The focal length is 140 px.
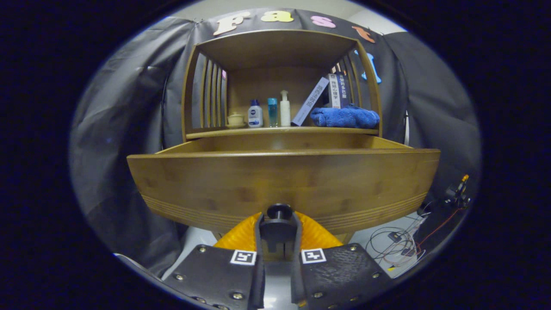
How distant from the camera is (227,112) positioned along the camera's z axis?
627 mm

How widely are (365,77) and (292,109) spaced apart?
1.821 feet

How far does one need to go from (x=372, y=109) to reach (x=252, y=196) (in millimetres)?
404

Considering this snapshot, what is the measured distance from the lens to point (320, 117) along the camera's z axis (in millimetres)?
336

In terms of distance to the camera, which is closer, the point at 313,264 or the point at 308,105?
the point at 313,264

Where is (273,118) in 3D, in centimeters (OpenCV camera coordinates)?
(-2.3, -20.9, 57.9)

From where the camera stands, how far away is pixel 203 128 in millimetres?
422

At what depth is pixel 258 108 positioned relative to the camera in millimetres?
552

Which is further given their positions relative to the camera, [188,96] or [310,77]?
[310,77]

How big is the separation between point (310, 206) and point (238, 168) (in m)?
0.096

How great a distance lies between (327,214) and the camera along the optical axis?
0.154 m

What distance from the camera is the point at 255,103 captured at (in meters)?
0.550

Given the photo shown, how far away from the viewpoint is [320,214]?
0.504 feet

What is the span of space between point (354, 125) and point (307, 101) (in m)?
0.228

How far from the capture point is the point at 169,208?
164 millimetres

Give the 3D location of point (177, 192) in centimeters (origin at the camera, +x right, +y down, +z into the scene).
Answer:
(-14.0, 5.0, 15.4)

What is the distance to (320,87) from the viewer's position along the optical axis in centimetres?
44.9

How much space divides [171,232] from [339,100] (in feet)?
3.209

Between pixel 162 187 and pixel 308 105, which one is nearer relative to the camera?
pixel 162 187

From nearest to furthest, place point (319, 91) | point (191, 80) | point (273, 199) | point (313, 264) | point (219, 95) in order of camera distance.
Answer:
1. point (313, 264)
2. point (273, 199)
3. point (191, 80)
4. point (319, 91)
5. point (219, 95)

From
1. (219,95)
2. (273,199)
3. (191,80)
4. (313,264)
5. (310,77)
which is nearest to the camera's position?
(313,264)

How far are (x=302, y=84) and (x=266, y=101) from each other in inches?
8.27

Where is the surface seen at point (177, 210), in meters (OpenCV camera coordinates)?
(-0.156, 0.087, 0.162)
